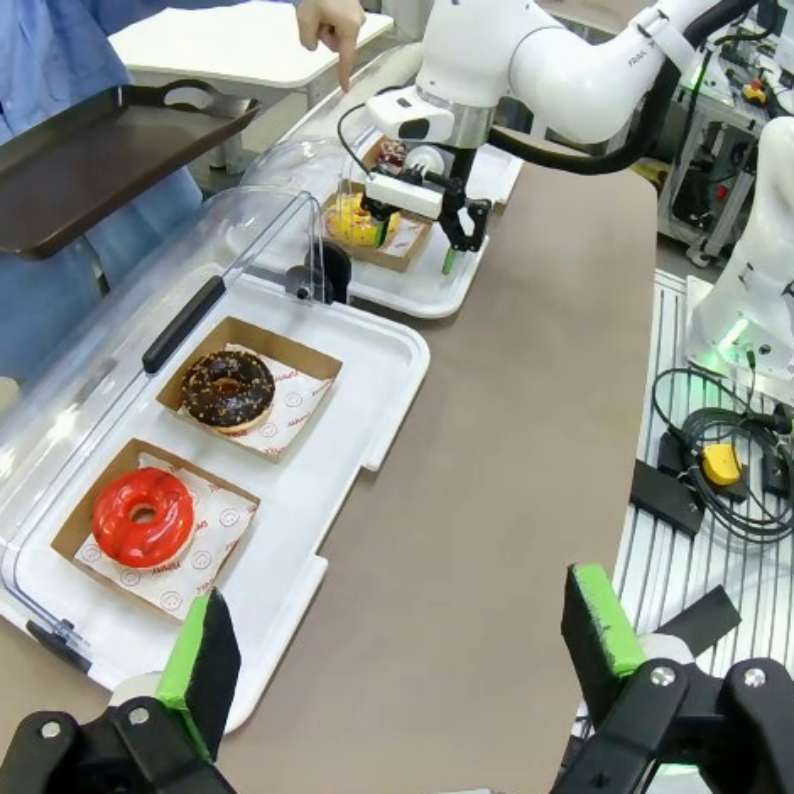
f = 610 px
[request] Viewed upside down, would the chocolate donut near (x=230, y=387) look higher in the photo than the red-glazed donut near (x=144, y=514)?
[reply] No
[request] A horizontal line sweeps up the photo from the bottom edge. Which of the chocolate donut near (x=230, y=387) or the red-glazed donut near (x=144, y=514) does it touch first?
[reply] The red-glazed donut
